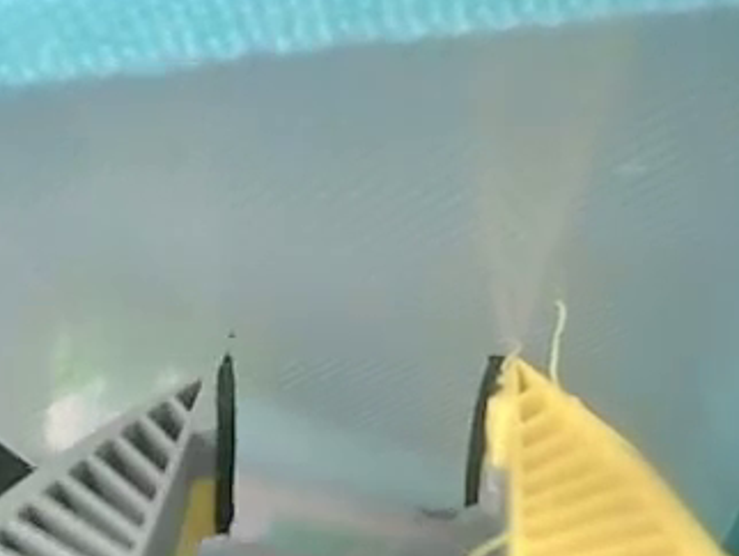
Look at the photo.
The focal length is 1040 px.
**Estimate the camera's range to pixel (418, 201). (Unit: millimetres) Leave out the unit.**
136

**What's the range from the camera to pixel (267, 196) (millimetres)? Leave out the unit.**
134

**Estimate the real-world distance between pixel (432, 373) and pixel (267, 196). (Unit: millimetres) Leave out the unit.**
53

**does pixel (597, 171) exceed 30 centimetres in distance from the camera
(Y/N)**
N

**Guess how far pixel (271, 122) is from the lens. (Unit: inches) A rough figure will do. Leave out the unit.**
5

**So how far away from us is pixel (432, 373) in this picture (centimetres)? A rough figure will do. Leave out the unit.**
17

